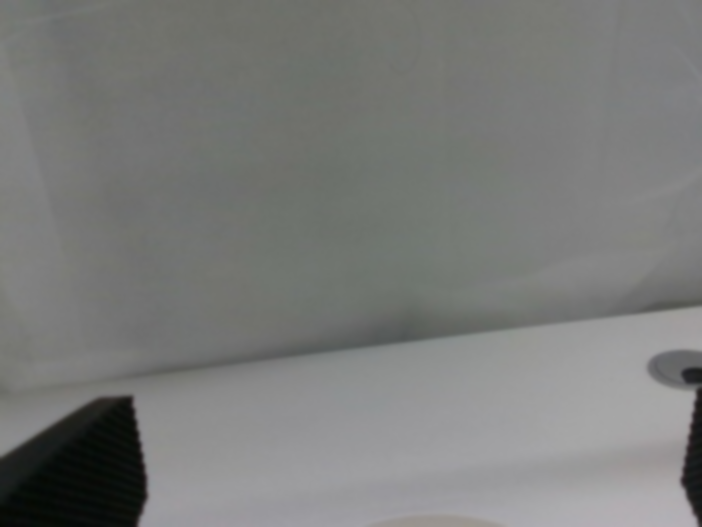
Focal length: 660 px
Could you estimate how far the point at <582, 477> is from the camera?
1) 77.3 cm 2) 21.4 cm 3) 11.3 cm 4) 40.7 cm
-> 4
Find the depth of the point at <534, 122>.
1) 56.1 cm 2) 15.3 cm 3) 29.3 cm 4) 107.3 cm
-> 1
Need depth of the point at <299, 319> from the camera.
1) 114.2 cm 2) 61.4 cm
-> 2
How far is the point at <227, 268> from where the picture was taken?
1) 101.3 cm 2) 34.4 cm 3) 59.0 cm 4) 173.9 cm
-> 3
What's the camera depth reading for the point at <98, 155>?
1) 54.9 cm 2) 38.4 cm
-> 1
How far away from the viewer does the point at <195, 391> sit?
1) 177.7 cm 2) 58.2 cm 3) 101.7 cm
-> 2
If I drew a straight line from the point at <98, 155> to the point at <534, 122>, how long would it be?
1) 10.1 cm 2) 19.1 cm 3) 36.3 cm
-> 3
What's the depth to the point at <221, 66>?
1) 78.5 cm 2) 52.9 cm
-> 2
